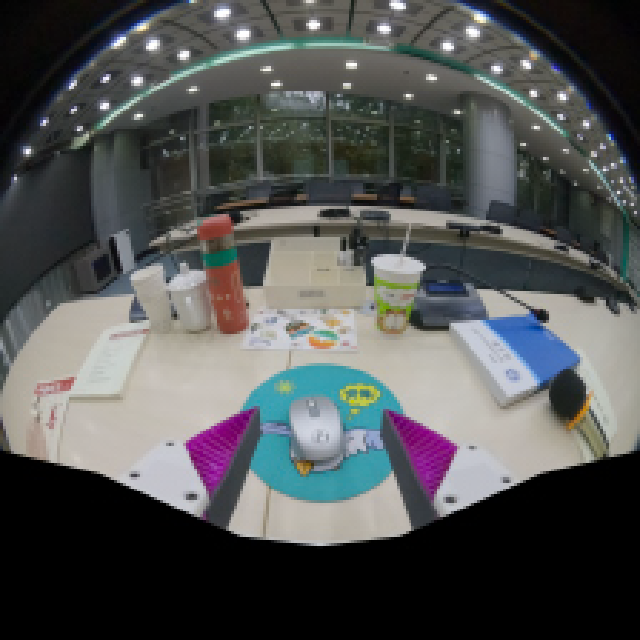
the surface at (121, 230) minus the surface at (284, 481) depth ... 309 centimetres
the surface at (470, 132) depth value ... 248 centimetres
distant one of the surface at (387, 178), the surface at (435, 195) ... the surface at (387, 178)
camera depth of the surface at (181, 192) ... 404 centimetres
